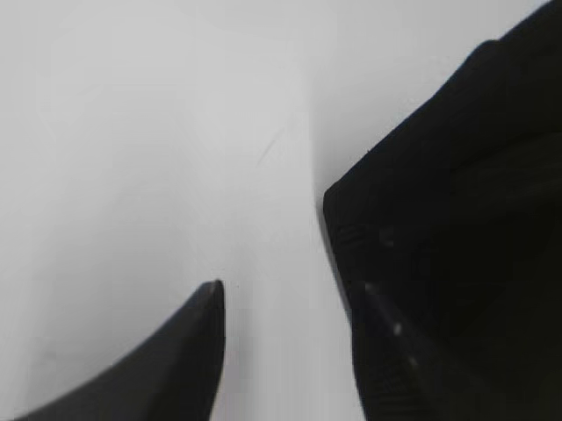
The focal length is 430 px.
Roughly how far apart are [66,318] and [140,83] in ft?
0.595

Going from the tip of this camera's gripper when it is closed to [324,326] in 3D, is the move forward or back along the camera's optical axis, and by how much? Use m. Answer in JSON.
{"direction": "forward", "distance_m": 0.146}

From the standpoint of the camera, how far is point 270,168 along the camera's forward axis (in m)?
0.316

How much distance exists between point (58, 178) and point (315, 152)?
17.9 centimetres

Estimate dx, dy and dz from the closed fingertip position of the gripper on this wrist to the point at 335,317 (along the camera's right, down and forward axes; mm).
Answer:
(30, 42, 151)

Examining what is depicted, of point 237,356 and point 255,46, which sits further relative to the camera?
point 255,46

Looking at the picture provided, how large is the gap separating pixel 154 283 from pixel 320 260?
106 mm

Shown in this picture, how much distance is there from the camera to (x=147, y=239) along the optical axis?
0.898ft

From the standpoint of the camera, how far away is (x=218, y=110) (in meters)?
0.334

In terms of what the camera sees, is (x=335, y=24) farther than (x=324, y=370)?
Yes

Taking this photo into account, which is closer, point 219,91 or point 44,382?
point 44,382

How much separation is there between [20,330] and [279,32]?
11.85 inches

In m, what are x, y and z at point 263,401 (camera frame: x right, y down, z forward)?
(-0.011, 0.111, 0.238)

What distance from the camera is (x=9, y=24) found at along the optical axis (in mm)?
342

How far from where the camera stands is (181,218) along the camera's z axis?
11.20 inches

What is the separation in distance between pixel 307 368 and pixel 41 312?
153mm

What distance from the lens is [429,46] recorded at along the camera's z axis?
1.330 feet

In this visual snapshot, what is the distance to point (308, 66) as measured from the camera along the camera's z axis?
0.372m

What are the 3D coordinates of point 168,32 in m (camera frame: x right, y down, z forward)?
(-0.098, -0.141, 0.367)

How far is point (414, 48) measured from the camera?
0.401m

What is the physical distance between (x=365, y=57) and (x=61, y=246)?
288 millimetres

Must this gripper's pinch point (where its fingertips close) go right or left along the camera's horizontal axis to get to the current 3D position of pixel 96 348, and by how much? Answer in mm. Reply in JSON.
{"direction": "left", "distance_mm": 105}

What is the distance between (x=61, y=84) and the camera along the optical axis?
0.323 m

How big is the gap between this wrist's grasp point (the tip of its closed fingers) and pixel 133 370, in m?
0.054

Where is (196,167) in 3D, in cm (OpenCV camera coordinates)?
(-6.2, -2.2, 30.6)
